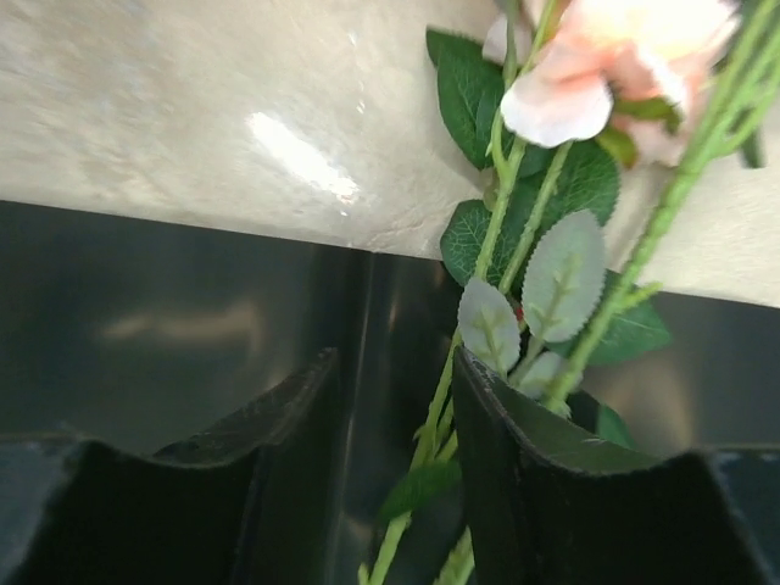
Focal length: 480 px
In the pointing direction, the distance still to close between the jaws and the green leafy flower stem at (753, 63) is 2 in.
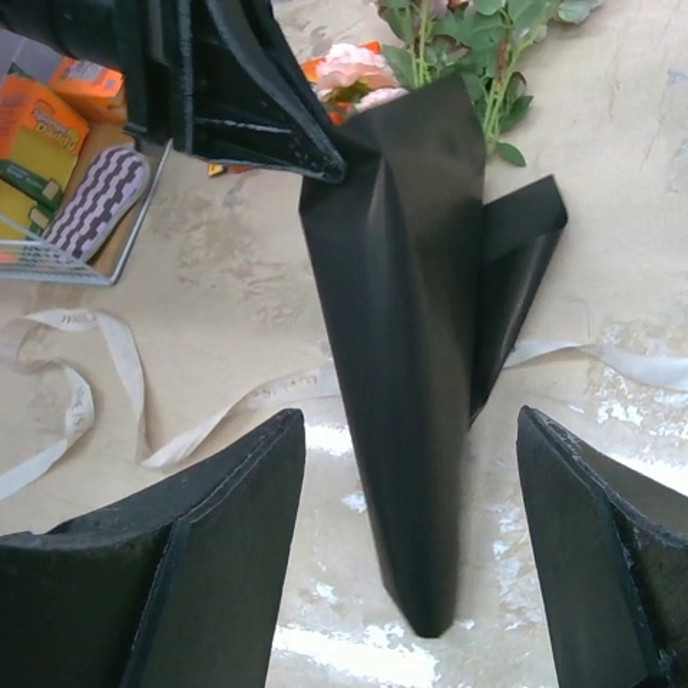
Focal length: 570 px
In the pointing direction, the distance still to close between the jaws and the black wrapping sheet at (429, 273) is 6 in.
